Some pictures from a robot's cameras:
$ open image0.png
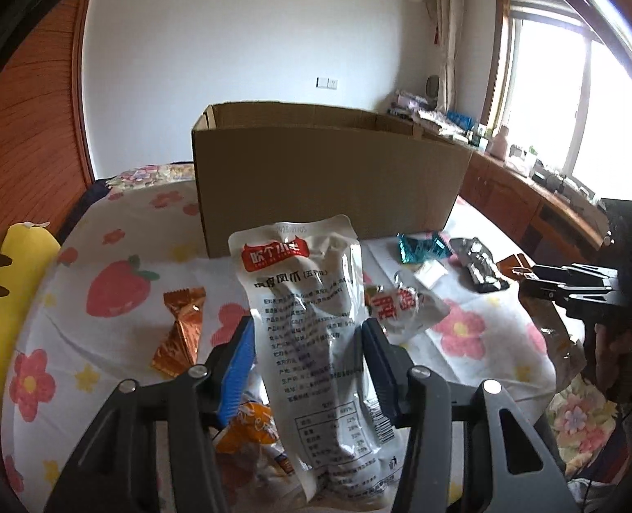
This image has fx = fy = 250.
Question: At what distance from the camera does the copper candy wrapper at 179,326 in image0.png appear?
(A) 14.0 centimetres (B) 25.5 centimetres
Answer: (A) 14.0 centimetres

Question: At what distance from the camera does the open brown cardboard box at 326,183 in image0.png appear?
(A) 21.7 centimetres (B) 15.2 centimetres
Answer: (A) 21.7 centimetres

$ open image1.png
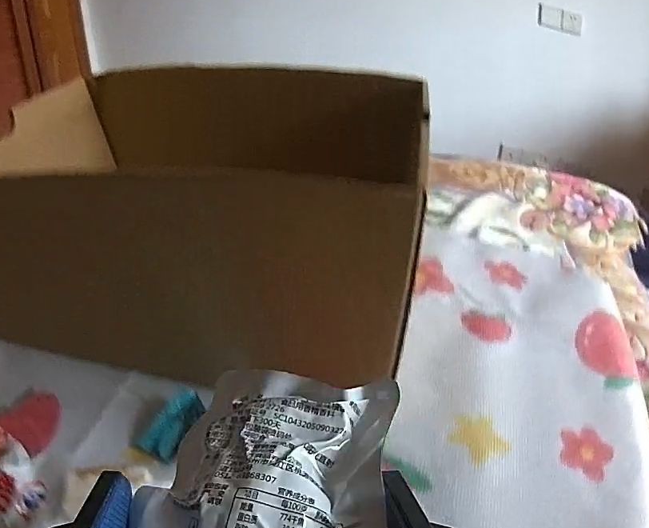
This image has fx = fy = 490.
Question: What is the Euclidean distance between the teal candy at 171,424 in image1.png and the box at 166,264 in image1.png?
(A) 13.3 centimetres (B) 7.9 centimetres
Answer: (B) 7.9 centimetres

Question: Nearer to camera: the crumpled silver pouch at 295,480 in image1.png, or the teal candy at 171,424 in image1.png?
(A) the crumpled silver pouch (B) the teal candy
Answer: (A) the crumpled silver pouch

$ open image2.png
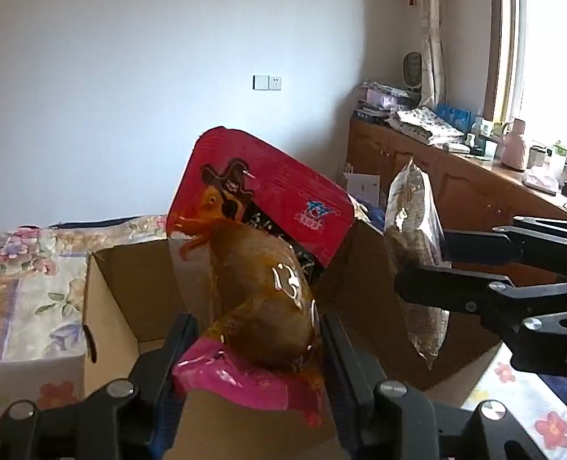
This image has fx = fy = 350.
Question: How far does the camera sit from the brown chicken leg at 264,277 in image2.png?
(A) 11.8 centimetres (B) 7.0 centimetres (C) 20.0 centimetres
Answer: (A) 11.8 centimetres

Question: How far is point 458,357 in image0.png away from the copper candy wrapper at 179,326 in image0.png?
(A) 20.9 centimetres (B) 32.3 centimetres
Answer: (A) 20.9 centimetres

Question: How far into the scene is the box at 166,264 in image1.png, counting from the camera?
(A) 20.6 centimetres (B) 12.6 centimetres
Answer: (A) 20.6 centimetres

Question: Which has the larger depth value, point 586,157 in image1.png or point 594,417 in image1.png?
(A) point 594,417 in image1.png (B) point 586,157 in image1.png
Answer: (B) point 586,157 in image1.png

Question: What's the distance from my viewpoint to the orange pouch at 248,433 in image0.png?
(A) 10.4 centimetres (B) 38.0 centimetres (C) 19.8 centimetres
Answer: (A) 10.4 centimetres

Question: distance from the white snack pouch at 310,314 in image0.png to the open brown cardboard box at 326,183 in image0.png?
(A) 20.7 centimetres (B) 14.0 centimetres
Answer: (B) 14.0 centimetres

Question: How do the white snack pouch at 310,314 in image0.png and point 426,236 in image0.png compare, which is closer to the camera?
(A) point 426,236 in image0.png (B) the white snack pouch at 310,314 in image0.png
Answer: (B) the white snack pouch at 310,314 in image0.png

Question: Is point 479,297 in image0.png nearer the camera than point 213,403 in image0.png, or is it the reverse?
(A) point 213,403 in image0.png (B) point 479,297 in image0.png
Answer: (A) point 213,403 in image0.png

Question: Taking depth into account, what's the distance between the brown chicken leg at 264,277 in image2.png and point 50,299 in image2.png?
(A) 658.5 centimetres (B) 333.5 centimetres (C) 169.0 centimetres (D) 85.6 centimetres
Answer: (D) 85.6 centimetres

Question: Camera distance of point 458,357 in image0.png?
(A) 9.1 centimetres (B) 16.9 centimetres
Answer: (B) 16.9 centimetres

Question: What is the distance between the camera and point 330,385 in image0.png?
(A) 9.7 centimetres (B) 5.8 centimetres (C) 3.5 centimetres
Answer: (A) 9.7 centimetres

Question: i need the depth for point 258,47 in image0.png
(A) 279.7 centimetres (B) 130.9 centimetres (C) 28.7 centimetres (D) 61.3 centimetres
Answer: (B) 130.9 centimetres

